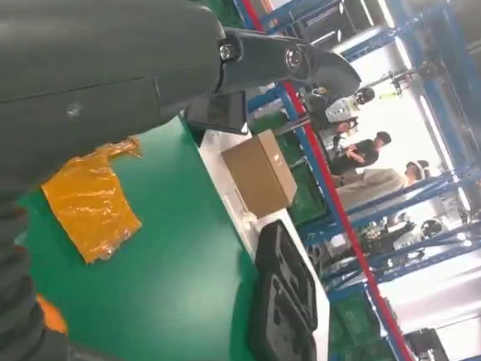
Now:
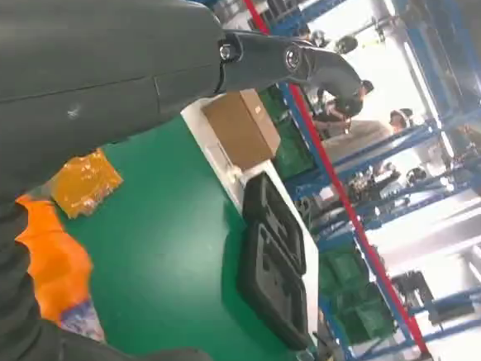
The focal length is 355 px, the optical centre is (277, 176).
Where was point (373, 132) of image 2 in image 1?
[387, 181]
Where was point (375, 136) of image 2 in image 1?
[389, 185]
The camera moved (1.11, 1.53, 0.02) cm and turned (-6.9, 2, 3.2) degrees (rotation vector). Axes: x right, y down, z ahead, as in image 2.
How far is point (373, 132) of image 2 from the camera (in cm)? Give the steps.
In image 1: (387, 181)
Lens distortion: small
With the camera's turn undone = (387, 181) rotated by (6.9, -2, -3.2) degrees = (373, 132)
Shift in x = 373 − 373 = 0 px, too small to triangulate
Depth by eye ≈ 283.8 cm
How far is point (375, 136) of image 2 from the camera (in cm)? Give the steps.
In image 1: (389, 185)
Lens distortion: small
With the camera's turn undone = (389, 185) rotated by (6.9, -2, -3.2) degrees = (375, 136)
Shift in x = 375 − 375 = 0 px, too small to triangulate
Depth by eye ≈ 284.5 cm
